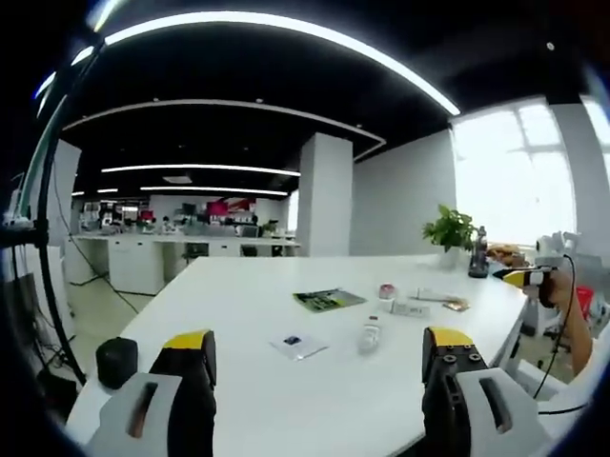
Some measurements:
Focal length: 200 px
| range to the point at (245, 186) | 5.40 metres. |
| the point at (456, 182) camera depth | 2.10 metres. |
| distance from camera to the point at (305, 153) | 3.35 metres. |
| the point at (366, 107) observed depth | 2.33 metres. |
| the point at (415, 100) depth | 1.98 metres. |
